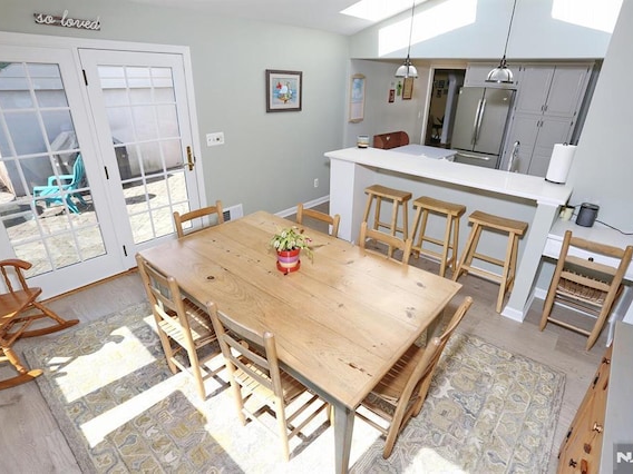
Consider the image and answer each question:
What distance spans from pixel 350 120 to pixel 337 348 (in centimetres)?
447

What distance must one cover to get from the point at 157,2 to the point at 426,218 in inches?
123

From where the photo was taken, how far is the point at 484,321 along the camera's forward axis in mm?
2809

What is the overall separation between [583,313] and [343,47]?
14.0 feet

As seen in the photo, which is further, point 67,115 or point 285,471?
point 67,115

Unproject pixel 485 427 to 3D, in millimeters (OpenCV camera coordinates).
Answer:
(965, 1089, 1916)

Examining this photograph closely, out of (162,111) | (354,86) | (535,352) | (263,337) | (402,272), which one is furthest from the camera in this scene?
(354,86)

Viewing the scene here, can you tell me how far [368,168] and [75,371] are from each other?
3.08 metres

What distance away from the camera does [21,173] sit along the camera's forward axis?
2.70 meters

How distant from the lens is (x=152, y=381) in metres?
2.23

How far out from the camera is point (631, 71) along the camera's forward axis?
2360 mm

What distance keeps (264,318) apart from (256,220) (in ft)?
4.05

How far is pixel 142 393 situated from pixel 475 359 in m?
2.22

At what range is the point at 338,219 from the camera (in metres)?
2.39

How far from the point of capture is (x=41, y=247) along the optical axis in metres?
3.06

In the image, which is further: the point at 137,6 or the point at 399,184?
the point at 399,184

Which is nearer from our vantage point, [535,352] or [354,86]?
[535,352]

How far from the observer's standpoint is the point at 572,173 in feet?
9.05

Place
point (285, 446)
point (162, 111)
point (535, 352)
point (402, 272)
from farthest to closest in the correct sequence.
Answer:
point (162, 111), point (535, 352), point (402, 272), point (285, 446)

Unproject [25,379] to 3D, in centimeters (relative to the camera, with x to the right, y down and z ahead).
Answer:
(-182, 90, 220)

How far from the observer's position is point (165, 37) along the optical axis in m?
3.13

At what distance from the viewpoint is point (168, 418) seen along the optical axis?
1987mm

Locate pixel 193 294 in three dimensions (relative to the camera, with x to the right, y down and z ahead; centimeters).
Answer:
(-64, 30, 181)
